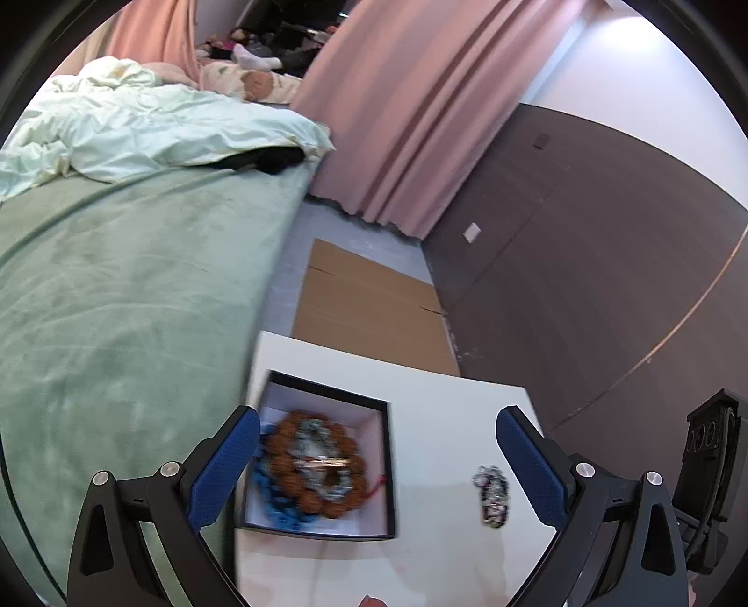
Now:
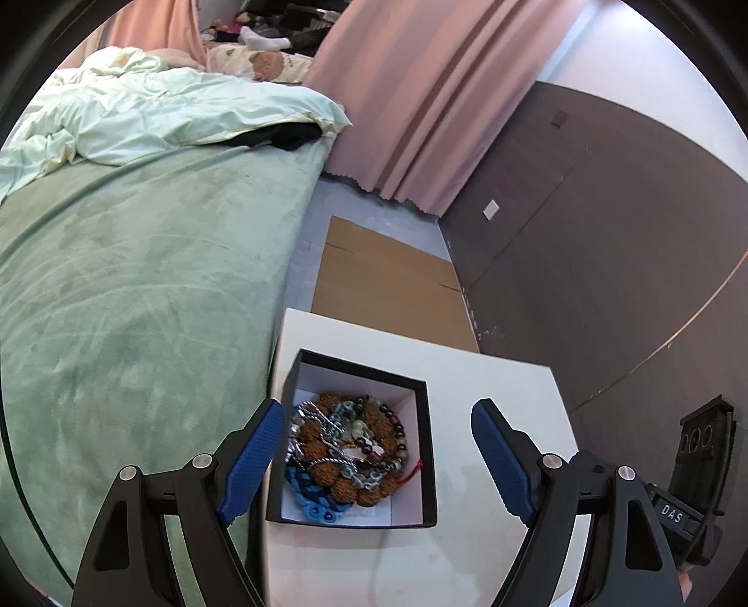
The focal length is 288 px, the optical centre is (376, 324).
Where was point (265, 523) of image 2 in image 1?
[238, 531]
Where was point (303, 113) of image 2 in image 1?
[287, 137]
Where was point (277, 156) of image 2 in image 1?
[260, 179]
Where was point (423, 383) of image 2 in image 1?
[389, 404]
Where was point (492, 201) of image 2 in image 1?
[473, 224]
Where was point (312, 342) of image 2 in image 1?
[283, 364]
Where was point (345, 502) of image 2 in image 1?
[311, 513]
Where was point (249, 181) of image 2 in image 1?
[232, 205]
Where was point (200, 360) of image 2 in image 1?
[179, 377]
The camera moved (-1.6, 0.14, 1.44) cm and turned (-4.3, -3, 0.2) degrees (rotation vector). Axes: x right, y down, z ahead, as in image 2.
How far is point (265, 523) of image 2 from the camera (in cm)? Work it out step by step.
Match in image 1: (238, 531)
Lens distortion: too large to triangulate
Depth ≈ 15.6 cm
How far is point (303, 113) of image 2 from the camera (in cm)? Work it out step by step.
Match in image 1: (287, 137)
Lens distortion: too large to triangulate
Depth ≈ 52.9 cm
